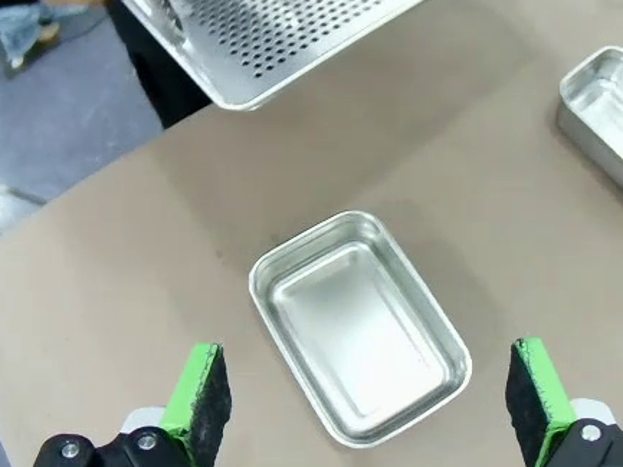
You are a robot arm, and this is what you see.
### How far does the camera sit from the spot at pixel [30, 168]?
Depth: 1.616 m.

### depth of the spot at pixel [459, 286]
Maybe 0.469 m.

### dist the spot at pixel [298, 140] to the spot at pixel [30, 168]?
About 1.440 m.

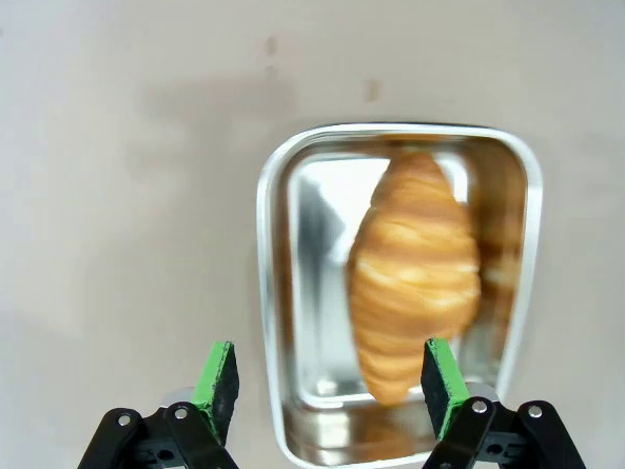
### How far does the camera sit from the bare beige table at [116, 199]?
Depth: 0.199 m.

### depth of the glossy golden-brown croissant at [414, 284]
Maybe 0.177 m.

### dist the spot at pixel [257, 144] to the spot at pixel [342, 16]?
About 0.083 m.

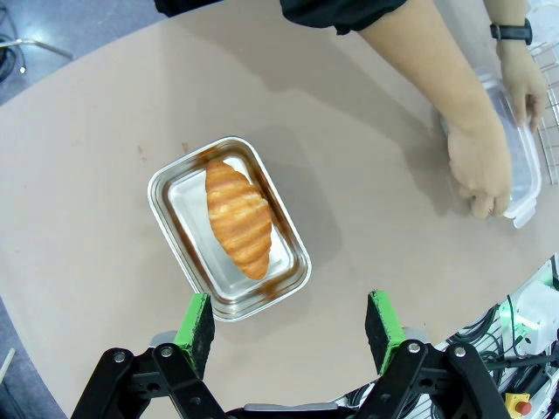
### How far does the camera sit from the spot at pixel [182, 77]?
Depth: 0.365 m.

### depth of the open steel container at [179, 196]
Maybe 0.371 m.

### dist the open steel container at [179, 196] to the spot at pixel [182, 77]?
About 0.153 m.

